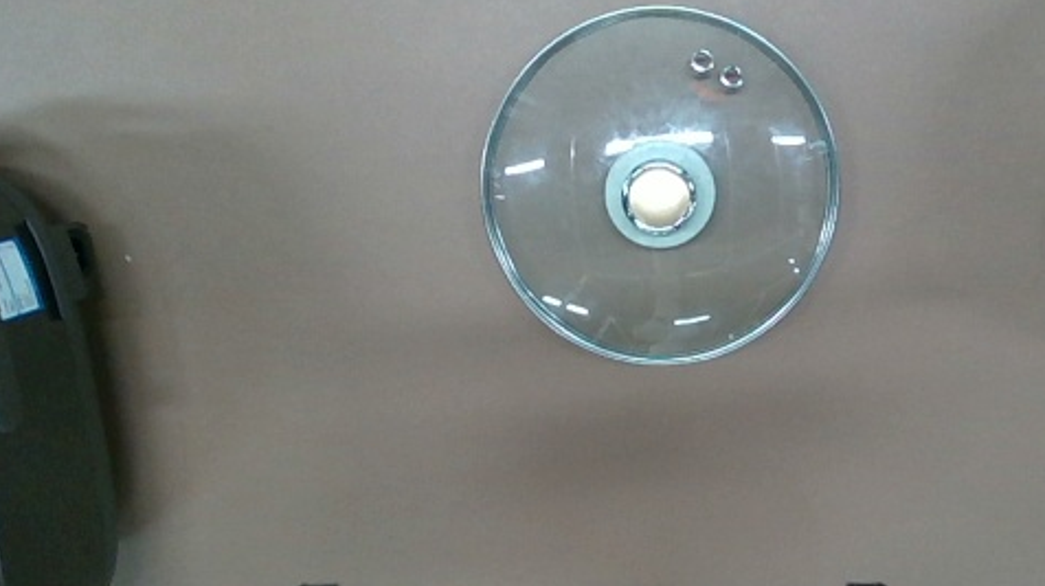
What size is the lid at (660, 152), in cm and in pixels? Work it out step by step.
True size ~ 23.7 cm
Opposite edges: (660, 7), (660, 363)
Apparent size = 363 - 7 = 356 px
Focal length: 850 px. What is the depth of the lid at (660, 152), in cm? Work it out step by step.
Depth = focal length * true size / apparent size = 850 * 23.7 / 356 = 56.6 cm
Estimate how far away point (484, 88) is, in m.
0.56
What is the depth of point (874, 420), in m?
0.60
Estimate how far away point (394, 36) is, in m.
0.55
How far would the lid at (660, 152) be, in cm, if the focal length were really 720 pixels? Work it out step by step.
Depth = focal length * true size / apparent size = 720 * 23.7 / 356 = 47.9 cm
